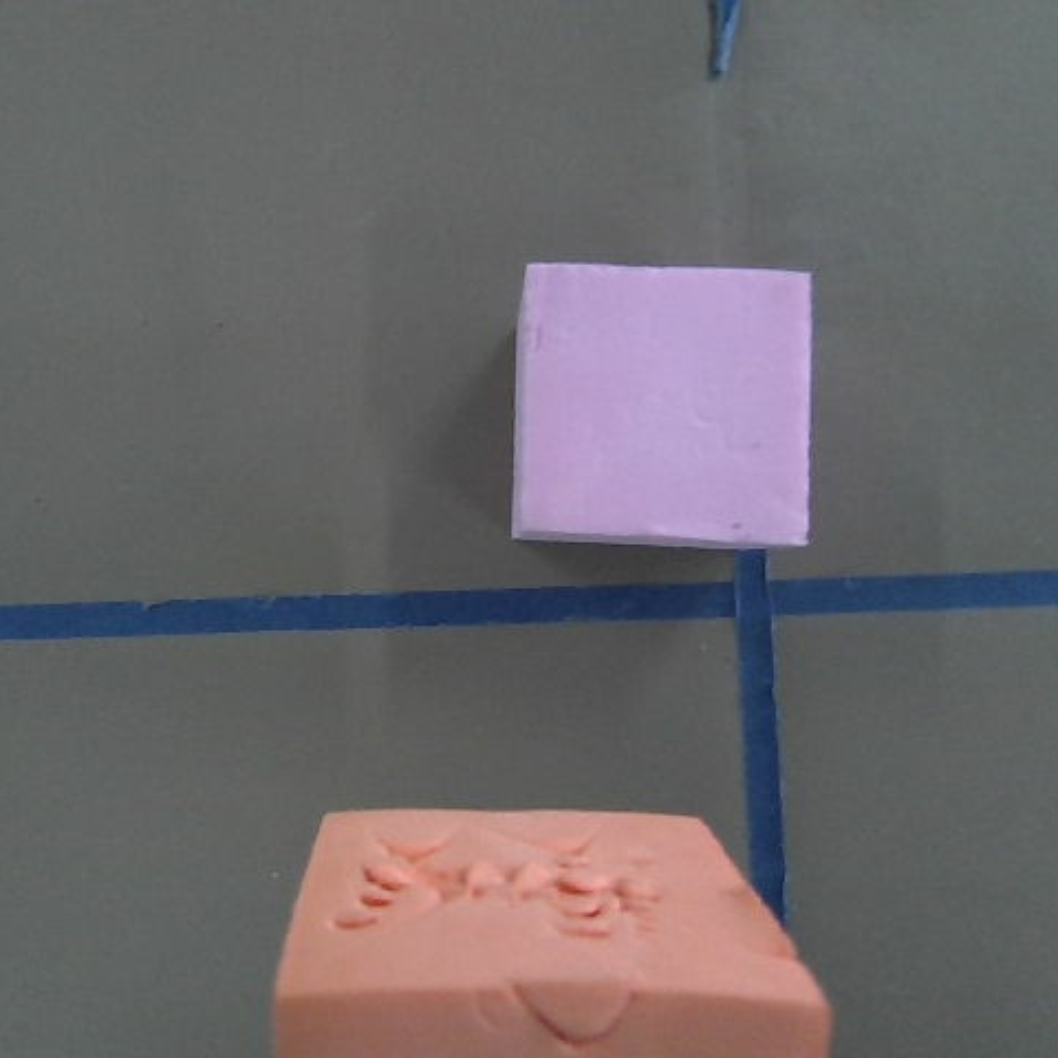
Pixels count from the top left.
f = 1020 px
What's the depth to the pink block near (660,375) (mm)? 223
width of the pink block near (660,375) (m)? 0.063
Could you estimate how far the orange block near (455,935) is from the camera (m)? 0.119
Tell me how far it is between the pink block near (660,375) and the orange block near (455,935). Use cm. 13.9
